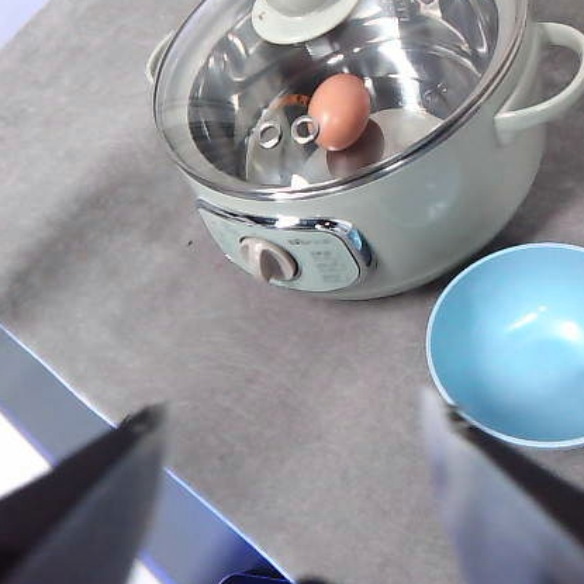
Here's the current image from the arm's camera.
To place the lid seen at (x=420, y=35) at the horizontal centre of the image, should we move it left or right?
Left
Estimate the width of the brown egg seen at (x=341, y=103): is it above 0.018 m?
Yes
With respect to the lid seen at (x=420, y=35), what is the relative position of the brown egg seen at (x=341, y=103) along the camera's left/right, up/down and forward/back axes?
Left 0.057 m; down 0.053 m; back 0.019 m
